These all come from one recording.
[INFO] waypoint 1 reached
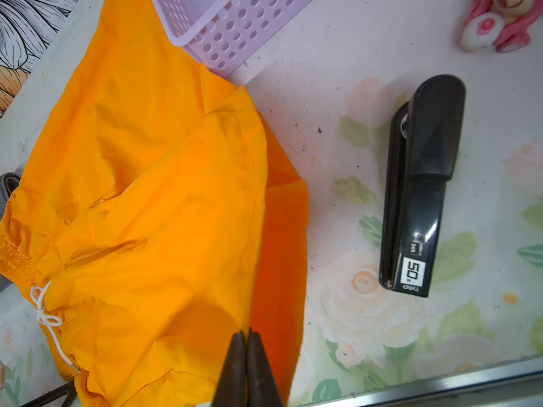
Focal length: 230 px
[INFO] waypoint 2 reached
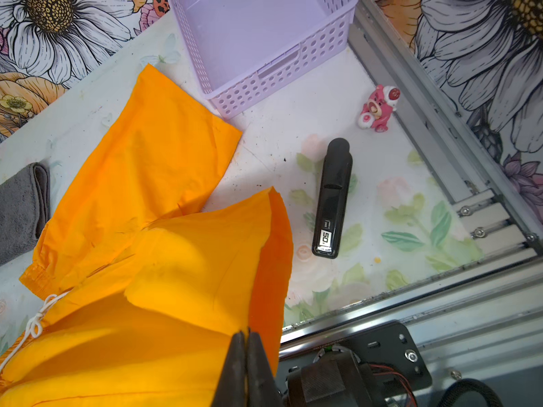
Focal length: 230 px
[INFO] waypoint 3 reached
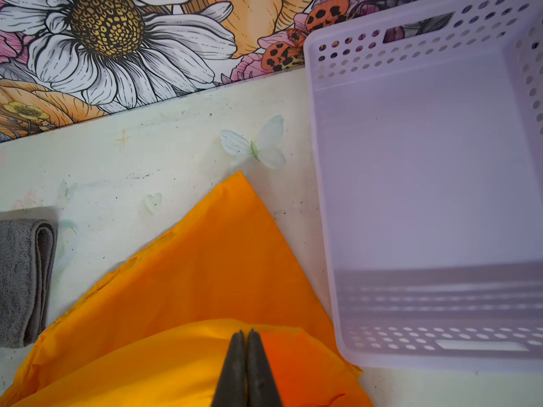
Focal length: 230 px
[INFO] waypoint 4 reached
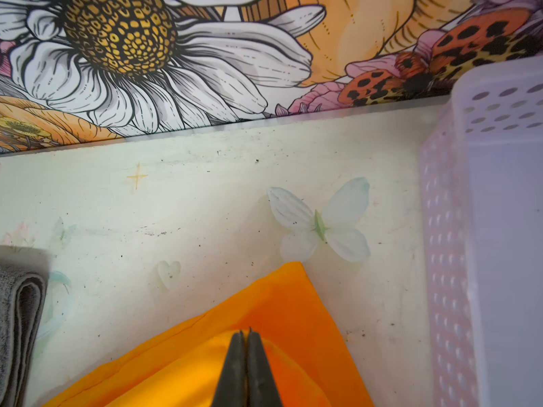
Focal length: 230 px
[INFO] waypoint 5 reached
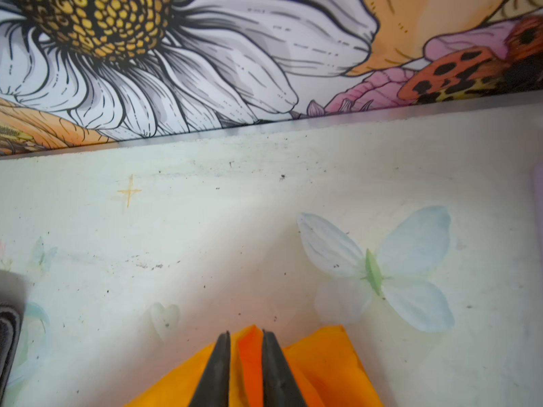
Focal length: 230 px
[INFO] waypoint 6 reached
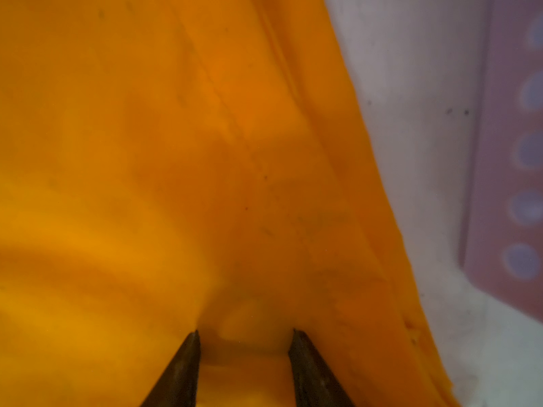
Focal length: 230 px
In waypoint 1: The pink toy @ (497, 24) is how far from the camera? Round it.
~7 inches.
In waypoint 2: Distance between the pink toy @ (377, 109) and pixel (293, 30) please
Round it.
~9 inches.
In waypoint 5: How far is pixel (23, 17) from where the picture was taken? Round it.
~5 inches.
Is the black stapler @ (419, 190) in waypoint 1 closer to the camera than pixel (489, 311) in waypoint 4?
Yes.
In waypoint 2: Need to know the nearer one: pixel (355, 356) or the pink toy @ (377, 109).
Pixel (355, 356).
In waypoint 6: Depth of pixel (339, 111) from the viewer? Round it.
~3 inches.
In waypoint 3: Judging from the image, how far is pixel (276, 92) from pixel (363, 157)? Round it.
~6 inches.
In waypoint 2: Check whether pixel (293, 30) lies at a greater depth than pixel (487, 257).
Yes.
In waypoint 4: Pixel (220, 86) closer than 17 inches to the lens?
Yes.
